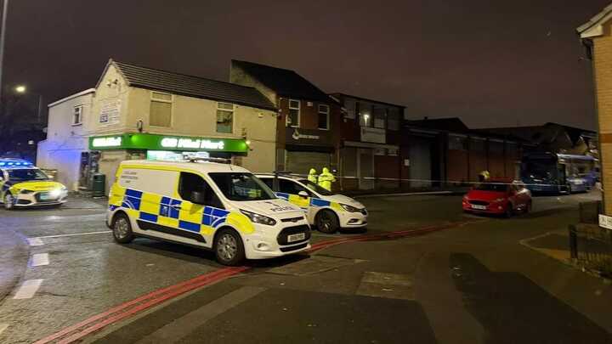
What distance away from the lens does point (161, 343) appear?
3703 millimetres

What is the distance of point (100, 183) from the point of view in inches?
733

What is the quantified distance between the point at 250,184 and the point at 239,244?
1.67 metres

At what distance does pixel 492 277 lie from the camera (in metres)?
6.36

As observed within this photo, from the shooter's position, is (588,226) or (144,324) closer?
(144,324)

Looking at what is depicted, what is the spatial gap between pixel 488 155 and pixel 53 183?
37738 mm

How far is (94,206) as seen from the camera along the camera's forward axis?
15.6 meters

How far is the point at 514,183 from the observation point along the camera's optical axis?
16.7 meters

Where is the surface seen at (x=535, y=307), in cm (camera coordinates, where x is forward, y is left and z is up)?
(490, -302, -178)

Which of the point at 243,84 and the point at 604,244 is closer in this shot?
the point at 604,244

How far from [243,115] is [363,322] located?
759 inches

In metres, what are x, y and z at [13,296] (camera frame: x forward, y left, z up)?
(5.19, 4.08, -1.73)

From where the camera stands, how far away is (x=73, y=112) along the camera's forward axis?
22844 millimetres

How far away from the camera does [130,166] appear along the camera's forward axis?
873 centimetres

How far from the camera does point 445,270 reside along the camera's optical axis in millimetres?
6746

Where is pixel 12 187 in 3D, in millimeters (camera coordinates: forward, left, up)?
(14148, 11148, -581)

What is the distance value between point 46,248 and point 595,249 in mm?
10878

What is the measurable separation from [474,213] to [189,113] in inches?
594

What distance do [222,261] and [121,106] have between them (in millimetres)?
14762

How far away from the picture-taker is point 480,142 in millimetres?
38312

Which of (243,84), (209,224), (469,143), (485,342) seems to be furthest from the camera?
(469,143)

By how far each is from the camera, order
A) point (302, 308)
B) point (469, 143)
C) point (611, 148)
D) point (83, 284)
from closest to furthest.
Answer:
1. point (302, 308)
2. point (83, 284)
3. point (611, 148)
4. point (469, 143)

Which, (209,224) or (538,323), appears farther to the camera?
(209,224)
